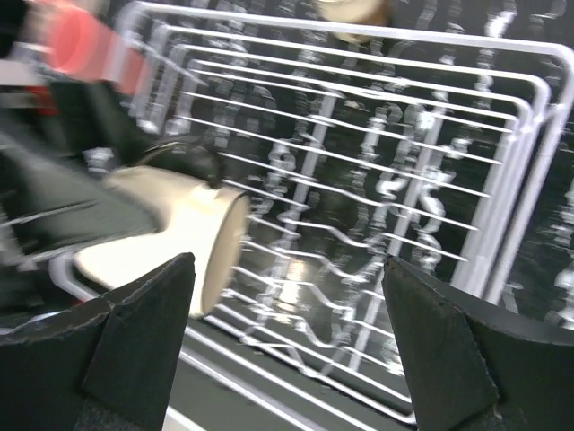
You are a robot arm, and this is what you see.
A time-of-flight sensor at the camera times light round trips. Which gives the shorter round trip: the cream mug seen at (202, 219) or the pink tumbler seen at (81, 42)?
the cream mug

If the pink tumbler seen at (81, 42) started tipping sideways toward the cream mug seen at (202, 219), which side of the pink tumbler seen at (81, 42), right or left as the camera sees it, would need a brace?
right

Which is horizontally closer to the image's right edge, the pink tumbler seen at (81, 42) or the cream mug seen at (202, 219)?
the cream mug

